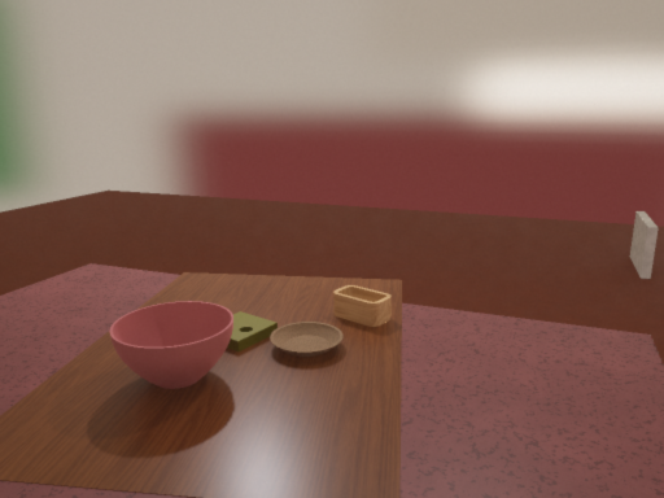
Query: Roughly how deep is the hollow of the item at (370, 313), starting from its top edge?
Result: 0.026 m.
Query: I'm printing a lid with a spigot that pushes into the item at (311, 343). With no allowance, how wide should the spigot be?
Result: 0.077 m.
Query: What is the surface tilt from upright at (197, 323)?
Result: 24°.
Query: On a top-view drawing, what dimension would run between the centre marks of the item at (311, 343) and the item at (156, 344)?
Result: 0.148 m.
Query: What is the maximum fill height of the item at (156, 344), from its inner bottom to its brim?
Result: 0.054 m.
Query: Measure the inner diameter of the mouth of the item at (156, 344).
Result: 0.115 m.
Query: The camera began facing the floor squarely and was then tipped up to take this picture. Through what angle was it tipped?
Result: 75°.
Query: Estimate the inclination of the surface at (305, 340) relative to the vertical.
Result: 88°.
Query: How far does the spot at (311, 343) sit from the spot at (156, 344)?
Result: 0.173 m.
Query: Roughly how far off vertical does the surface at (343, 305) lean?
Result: 0°.
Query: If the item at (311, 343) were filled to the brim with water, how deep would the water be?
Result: 0.011 m.
